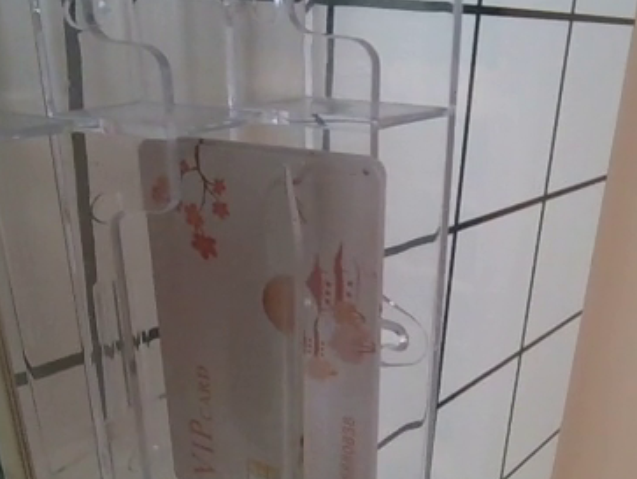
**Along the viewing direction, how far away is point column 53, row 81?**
0.17 m.

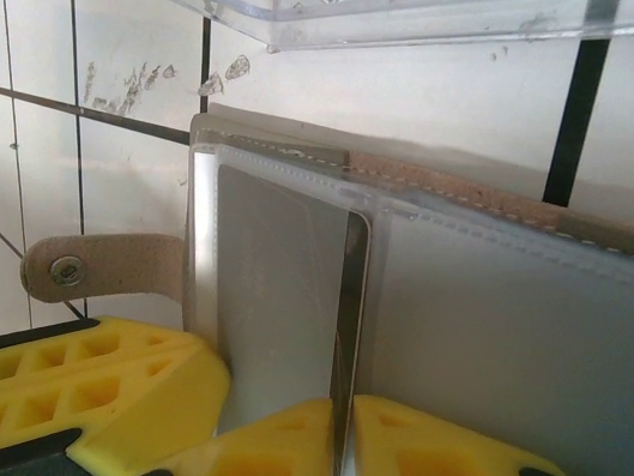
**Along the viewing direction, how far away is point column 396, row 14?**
0.09 m.

